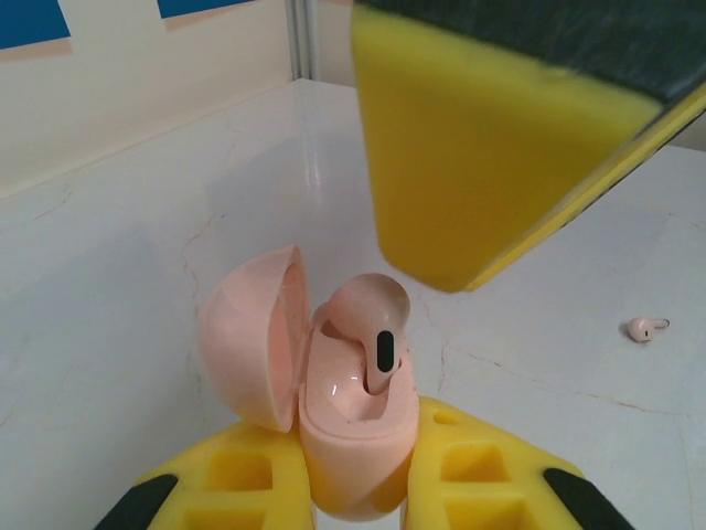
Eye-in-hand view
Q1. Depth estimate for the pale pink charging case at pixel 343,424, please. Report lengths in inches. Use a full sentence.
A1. The pale pink charging case at pixel 343,424 is at a depth of 2.6 inches.

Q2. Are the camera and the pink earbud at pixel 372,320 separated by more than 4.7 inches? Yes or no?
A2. No

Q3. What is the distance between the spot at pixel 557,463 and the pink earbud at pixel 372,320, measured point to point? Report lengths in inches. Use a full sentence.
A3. The spot at pixel 557,463 and the pink earbud at pixel 372,320 sit about 1.5 inches from each other.

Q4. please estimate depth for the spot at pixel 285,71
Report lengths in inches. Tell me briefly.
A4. The depth of the spot at pixel 285,71 is 31.6 inches.

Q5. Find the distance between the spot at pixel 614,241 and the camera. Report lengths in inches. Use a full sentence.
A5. Relative to the camera, the spot at pixel 614,241 sits at a depth of 14.9 inches.

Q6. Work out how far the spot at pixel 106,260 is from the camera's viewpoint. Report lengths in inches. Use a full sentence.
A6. The z-distance from the camera to the spot at pixel 106,260 is 14.5 inches.

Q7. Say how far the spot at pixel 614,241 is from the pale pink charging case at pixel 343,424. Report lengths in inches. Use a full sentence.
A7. The distance separating the spot at pixel 614,241 and the pale pink charging case at pixel 343,424 is roughly 15.4 inches.

